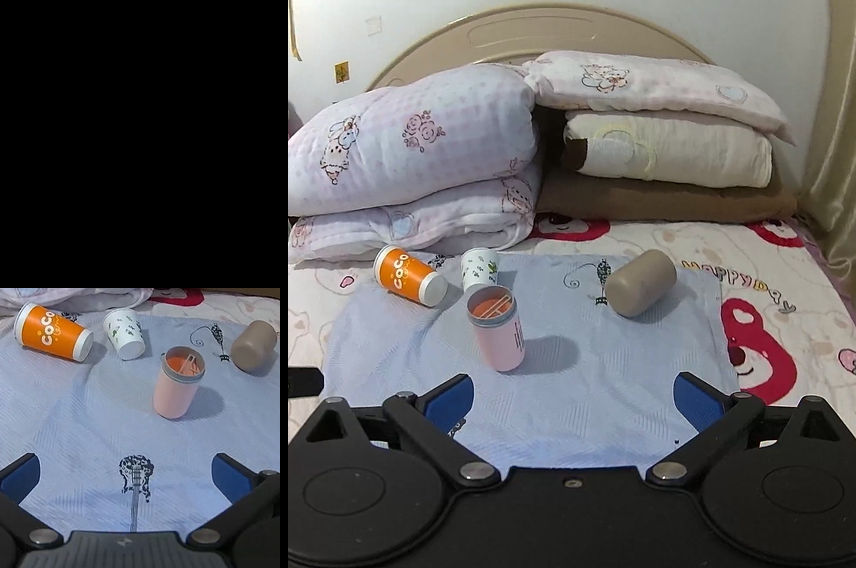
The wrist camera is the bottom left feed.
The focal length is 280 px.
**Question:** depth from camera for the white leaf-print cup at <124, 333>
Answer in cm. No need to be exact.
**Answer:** 49 cm

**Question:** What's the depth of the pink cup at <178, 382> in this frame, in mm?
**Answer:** 367 mm

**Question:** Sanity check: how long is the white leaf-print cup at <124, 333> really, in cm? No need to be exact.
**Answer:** 10 cm

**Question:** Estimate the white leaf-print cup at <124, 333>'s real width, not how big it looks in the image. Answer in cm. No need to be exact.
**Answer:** 6 cm

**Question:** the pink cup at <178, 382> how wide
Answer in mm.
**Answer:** 61 mm

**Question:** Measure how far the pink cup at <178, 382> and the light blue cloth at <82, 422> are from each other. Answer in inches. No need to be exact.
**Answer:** 7 in

